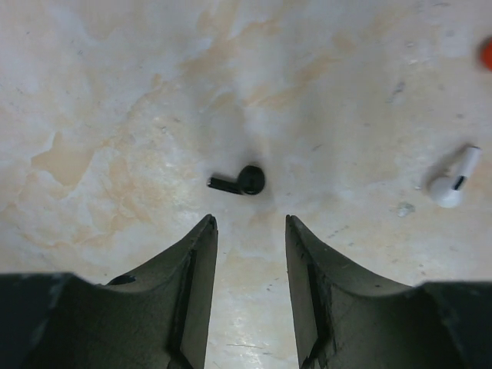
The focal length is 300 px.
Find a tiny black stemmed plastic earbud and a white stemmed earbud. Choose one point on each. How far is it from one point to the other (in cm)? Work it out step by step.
Tiny black stemmed plastic earbud: pixel (240, 182), depth ≈ 16.7 cm
White stemmed earbud: pixel (452, 183), depth ≈ 14.7 cm
Difference across the image ≈ 10.6 cm
Depth difference = 16.7 − 14.7 = 2.0 cm
Distance = √(difference across the image² + depth difference²) = √(10.6² + 2.0²) = 10.8 cm
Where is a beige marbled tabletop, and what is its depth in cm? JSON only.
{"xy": [115, 92], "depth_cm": 16.1}
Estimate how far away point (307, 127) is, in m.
0.157
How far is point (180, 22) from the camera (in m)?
0.145
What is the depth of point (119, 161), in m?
0.176
